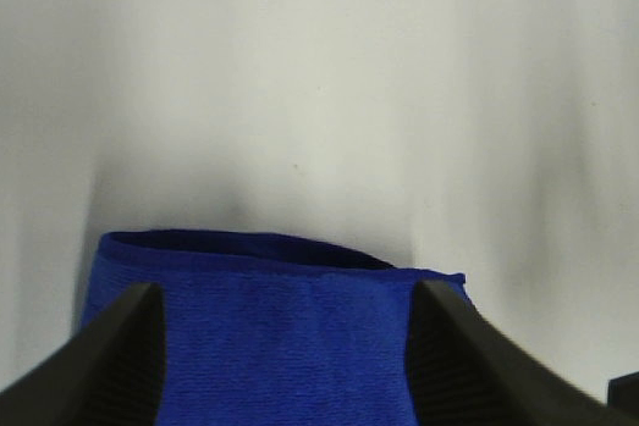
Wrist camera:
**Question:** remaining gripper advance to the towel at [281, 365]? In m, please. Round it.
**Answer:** 0.08 meters.

